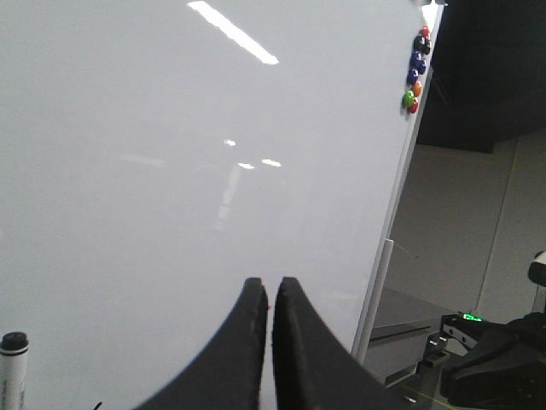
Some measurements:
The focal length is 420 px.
distance from camera to the point at [164, 255] (millimetres)?
360
Looking from the camera, how much further away is the point at [183, 94] than the point at [20, 389] (millimetres)?
91
Which object has the greater depth, the point at [125, 178] or the point at [14, 324]?
point at [125, 178]
Distance of the point at [20, 389] relative to the point at [133, 269] (millimetres)?
105
